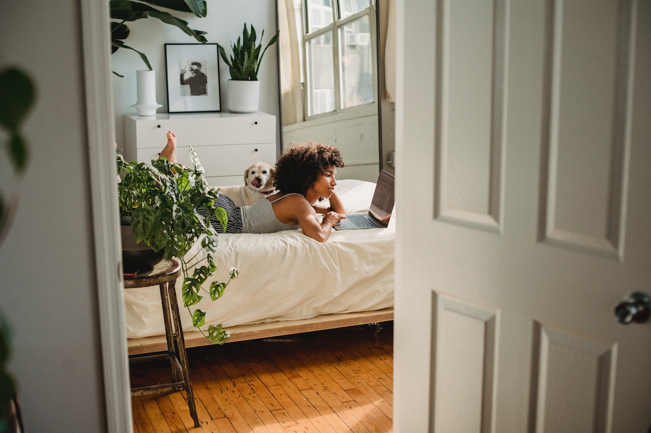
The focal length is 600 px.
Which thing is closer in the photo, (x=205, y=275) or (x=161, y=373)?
(x=205, y=275)

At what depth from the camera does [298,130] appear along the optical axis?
4805 millimetres

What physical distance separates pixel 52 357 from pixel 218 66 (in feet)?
12.1

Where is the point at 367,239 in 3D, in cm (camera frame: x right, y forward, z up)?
(20, 285, -11)

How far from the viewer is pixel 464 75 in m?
1.48

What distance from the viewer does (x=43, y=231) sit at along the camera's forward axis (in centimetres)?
132

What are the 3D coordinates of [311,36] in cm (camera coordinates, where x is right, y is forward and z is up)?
(-11, 463, 140)

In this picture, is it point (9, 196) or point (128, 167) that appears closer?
point (9, 196)

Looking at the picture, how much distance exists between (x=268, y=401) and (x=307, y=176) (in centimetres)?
113

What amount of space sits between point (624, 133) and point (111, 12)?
377cm

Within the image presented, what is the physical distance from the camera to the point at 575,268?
1.29 meters

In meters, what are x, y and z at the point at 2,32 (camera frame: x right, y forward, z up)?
(-0.67, 1.24, 0.38)

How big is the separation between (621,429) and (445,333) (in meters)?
0.49

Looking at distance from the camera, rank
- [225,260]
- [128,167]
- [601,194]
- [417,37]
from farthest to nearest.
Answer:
[225,260] > [128,167] > [417,37] > [601,194]

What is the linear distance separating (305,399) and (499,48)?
1715 mm

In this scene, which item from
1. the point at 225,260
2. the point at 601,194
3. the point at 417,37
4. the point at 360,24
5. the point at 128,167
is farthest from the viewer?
the point at 360,24

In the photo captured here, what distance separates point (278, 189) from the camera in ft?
10.6

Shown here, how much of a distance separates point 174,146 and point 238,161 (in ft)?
3.01

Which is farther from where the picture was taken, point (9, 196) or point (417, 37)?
point (417, 37)

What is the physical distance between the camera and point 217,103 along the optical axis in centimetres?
471

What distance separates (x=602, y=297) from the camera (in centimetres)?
124

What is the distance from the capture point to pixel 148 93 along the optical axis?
14.2 feet

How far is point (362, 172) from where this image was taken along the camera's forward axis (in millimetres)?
4461
